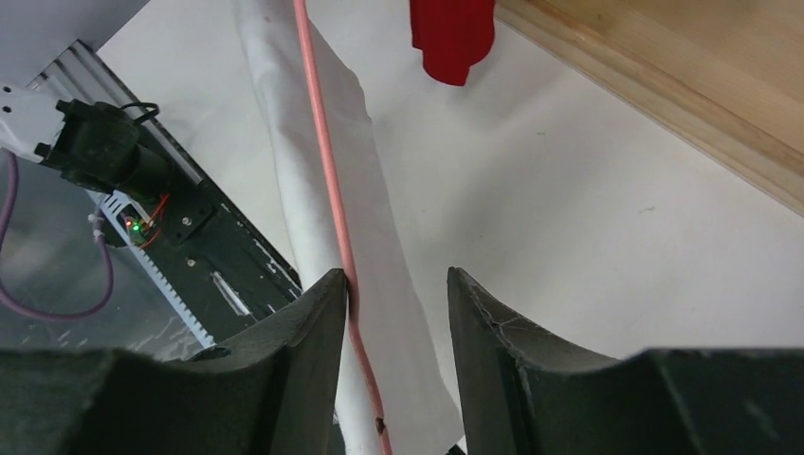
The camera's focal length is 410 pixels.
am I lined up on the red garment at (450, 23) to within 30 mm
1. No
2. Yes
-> 1. No
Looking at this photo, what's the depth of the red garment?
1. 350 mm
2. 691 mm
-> 1. 350 mm
